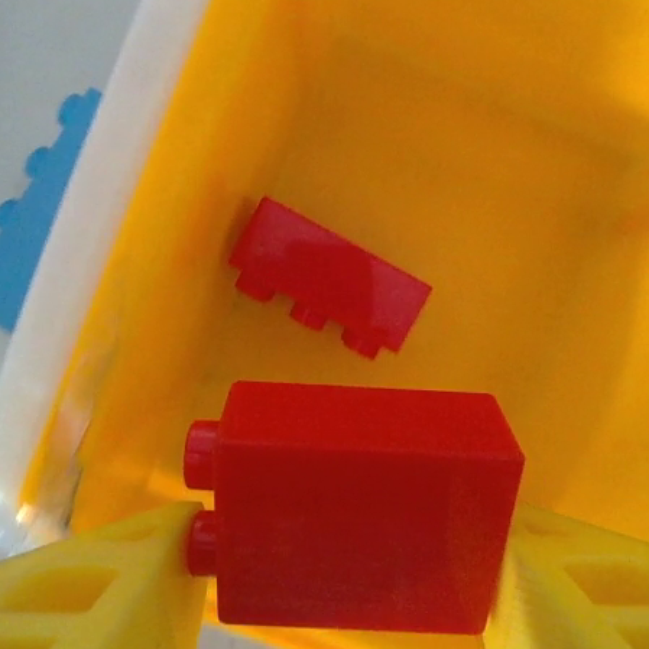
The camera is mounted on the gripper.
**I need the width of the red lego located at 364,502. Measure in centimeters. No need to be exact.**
About 4 centimeters.

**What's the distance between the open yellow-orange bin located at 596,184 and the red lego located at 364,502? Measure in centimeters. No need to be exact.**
About 14 centimeters.

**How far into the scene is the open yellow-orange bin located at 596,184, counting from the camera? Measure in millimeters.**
About 167 millimeters.

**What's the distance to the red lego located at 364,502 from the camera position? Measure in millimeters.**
About 72 millimeters.

